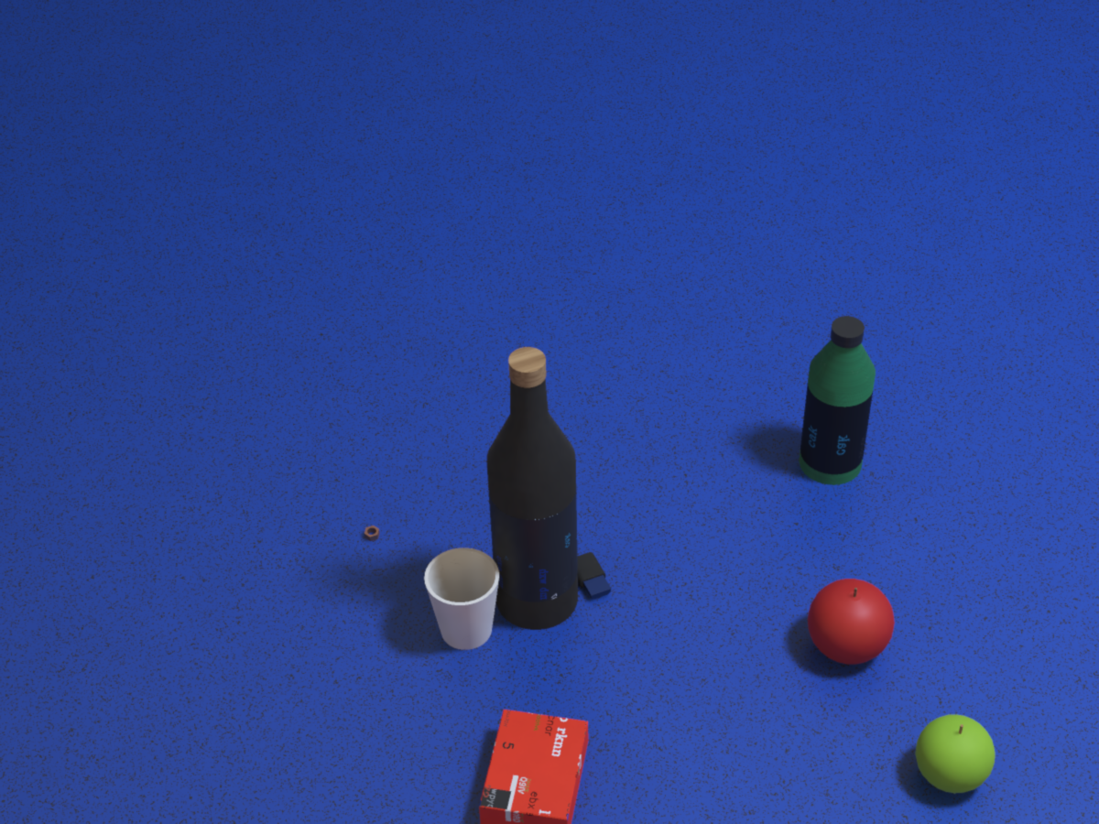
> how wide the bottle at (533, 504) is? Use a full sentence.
Side to side, the width of the bottle at (533, 504) is about 0.07 metres.
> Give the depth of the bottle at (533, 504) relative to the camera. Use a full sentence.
Seen from the camera, the bottle at (533, 504) lies at a depth of 1.51 metres.
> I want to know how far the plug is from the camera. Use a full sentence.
From the viewpoint of this photo, the plug is 1.65 metres away.
